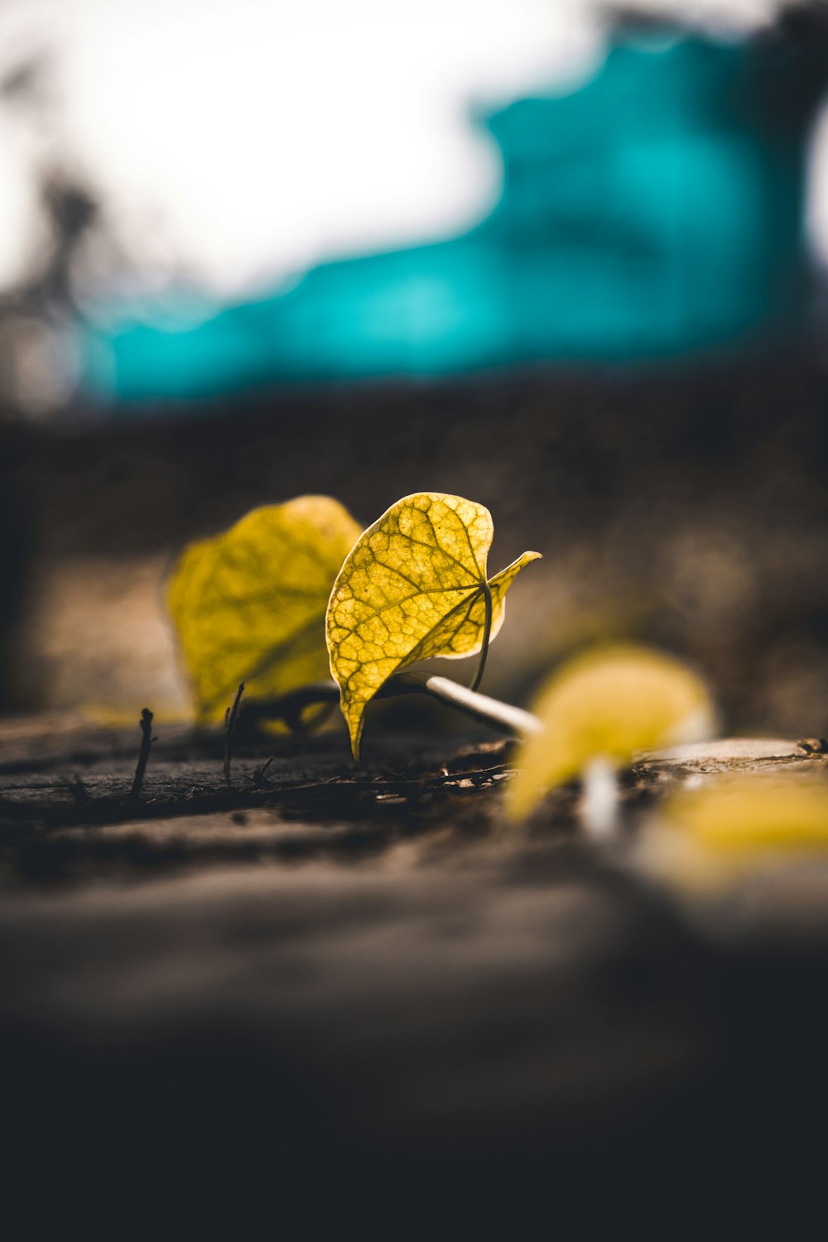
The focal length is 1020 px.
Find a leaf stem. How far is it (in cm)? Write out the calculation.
Location: (484, 638)
Edges: (473, 692), (488, 584)
Apparent span = sqrt((488 - 473)^2 + (692 - 584)^2) = 109 px
Real span ≈ 1.8 cm
Depth = focal length * real span / apparent span = 1020 * 1.8 / 109 = 16.8 cm
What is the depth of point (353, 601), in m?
0.157
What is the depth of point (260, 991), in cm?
10.2
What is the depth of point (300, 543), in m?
0.201
